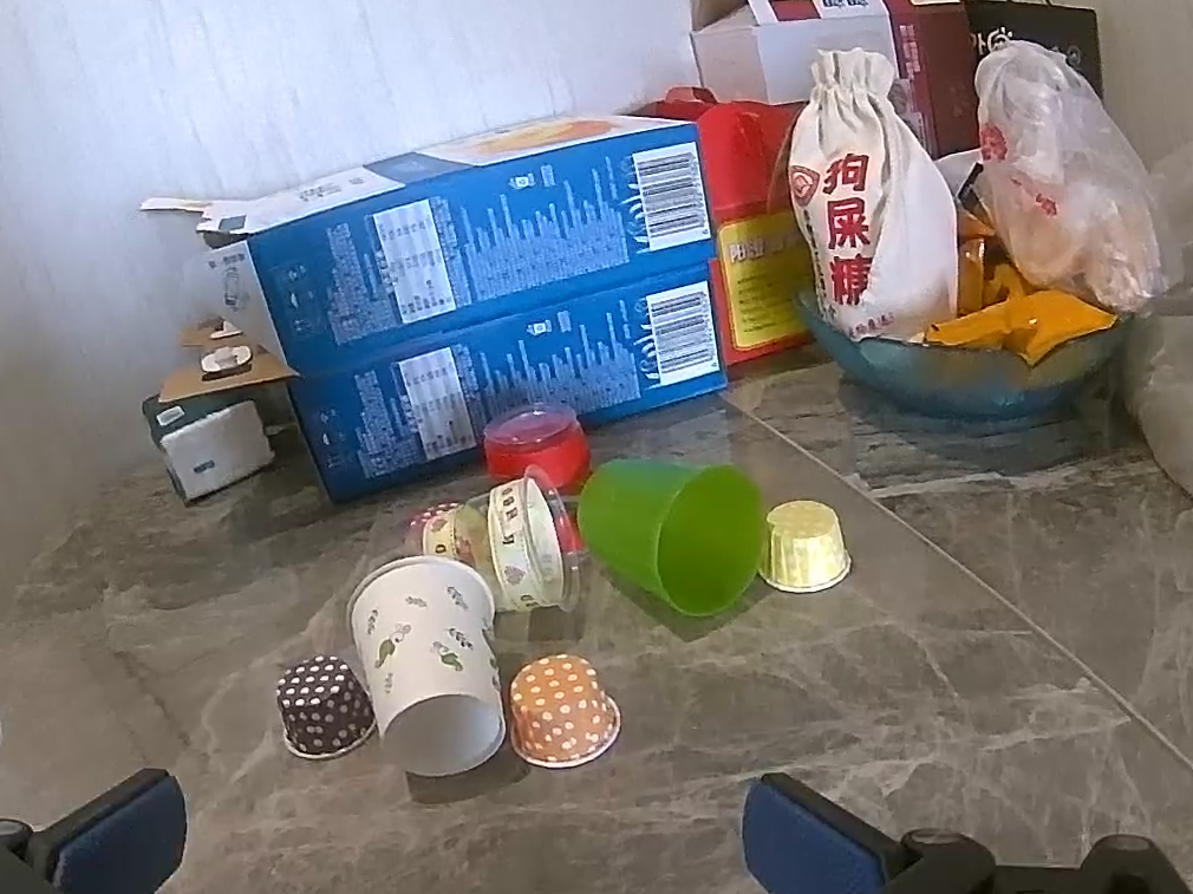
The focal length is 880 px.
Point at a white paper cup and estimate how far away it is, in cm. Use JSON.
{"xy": [419, 612], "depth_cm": 38.4}
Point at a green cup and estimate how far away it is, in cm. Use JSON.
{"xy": [683, 533], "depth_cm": 41.5}
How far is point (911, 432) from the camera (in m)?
0.519
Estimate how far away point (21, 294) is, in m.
0.727
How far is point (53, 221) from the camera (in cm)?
70.4
